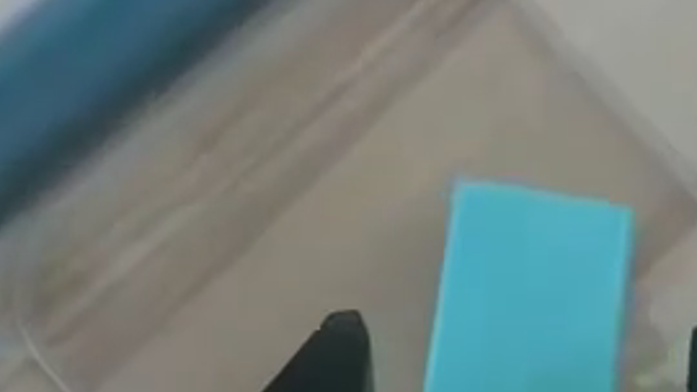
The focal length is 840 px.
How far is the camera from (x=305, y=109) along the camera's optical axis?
176 millimetres

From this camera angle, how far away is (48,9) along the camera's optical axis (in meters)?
0.153

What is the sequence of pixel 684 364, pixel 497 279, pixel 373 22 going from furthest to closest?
pixel 373 22 > pixel 684 364 > pixel 497 279

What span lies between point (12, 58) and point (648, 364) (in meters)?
0.127

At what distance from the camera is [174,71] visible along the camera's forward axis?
17.7cm

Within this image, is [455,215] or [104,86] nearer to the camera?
[455,215]

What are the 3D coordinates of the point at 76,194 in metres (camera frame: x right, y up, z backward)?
(-0.052, 0.000, -0.179)

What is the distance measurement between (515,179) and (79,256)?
87mm

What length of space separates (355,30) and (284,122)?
0.078 ft

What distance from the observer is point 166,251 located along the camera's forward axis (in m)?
0.175

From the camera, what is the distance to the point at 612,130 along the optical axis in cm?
16.6

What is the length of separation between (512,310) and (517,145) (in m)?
0.050

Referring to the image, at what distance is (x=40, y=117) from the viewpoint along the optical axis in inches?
6.55

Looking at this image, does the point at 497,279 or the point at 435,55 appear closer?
the point at 497,279

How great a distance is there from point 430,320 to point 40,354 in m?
0.075

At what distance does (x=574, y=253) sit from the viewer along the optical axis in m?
0.128

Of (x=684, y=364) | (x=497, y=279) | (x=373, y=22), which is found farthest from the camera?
(x=373, y=22)

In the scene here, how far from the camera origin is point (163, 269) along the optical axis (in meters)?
0.174

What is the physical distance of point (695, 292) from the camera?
0.158 m

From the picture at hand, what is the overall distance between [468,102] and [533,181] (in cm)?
2.1

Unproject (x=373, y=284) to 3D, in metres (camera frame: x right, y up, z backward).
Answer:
(0.005, -0.018, -0.168)

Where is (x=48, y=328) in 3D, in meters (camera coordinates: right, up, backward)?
(-0.056, -0.026, -0.176)
